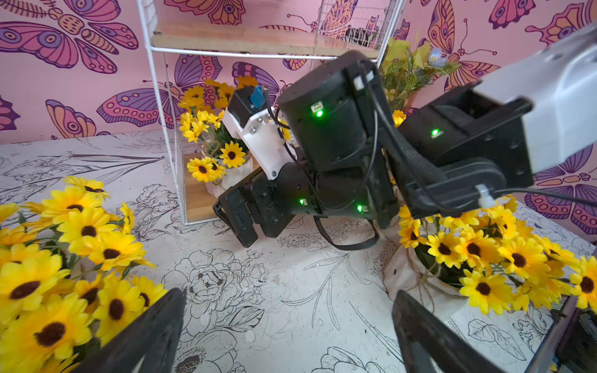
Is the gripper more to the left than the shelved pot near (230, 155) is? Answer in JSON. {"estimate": false}
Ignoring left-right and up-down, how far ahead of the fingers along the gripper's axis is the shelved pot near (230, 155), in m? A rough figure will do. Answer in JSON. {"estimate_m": 0.23}
